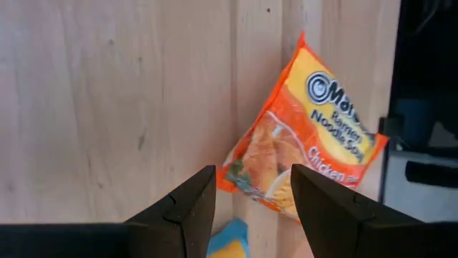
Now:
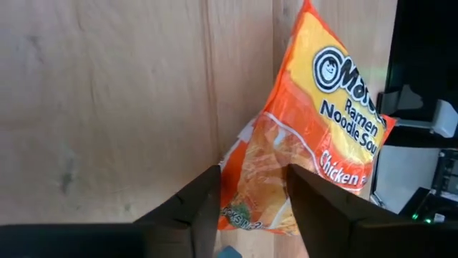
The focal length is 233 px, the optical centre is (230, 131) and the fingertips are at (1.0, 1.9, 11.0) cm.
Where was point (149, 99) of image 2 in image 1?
[193, 98]
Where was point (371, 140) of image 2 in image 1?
[356, 145]
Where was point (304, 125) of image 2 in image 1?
[297, 124]
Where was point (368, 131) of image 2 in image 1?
[353, 138]
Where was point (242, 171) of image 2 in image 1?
[248, 150]
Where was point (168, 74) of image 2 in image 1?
[205, 83]
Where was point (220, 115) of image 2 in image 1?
[238, 112]
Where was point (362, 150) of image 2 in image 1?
[348, 152]
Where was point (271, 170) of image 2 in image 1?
[269, 152]
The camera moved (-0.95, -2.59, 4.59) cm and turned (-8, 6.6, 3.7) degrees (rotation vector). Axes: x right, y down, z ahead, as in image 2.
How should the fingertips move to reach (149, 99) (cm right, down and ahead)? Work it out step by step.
Same point in image 1: (193, 98)
Lens distortion: small
Without the rotation = (193, 98) rotated by (8, -6.6, -3.7) degrees = (160, 66)
Disparity in y = 66 − 99 = -33 px
Pixels from centre = 66 − 131 = -65 px
Depth = (focal length × move down − pixels from centre × move ahead) ÷ disparity = (233 × (-2.59) − (-65) × 4.59) ÷ (-33) = (-603.47 − (-298.35)) ÷ (-33) = -305.12 ÷ (-33) = 9.2 cm
Right of the camera = (x − centre x) × depth ÷ focal length = (149 − 230) × 9.2 ÷ 233 = -3.2 cm
Down from the camera = (y − centre y) × depth ÷ focal length = (99 − 131) × 9.2 ÷ 233 = -1.3 cm
Offset = (right, down, depth) − fingertips = (-3.2, -1.3, 9.2) − (1.0, 1.9, 11.0) = (-4.2, -3.2, -1.8) cm
Is that point where the fingertips would close? no
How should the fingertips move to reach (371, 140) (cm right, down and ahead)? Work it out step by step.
Same point in image 1: (356, 145)
Lens distortion: small
Without the rotation = (356, 145) rotated by (8, -6.6, -3.7) degrees = (323, 106)
Disparity in x = 323 − 371 = -48 px
Pixels from centre = 323 − 230 = 93 px
Depth = (focal length × move right − pixels from centre × move ahead) ÷ disparity = (233 × (-0.95) − 93 × 4.59) ÷ (-48) = (-221.35 − 426.87) ÷ (-48) = -648.22 ÷ (-48) = 13.5 cm
Right of the camera = (x − centre x) × depth ÷ focal length = (371 − 230) × 13.5 ÷ 233 = 8.2 cm
Down from the camera = (y − centre y) × depth ÷ focal length = (140 − 131) × 13.5 ÷ 233 = 0.5 cm
Offset = (right, down, depth) − fingertips = (8.2, 0.5, 13.5) − (1.0, 1.9, 11.0) = (7.2, -1.4, 2.5) cm
Is that point where the fingertips would close? no
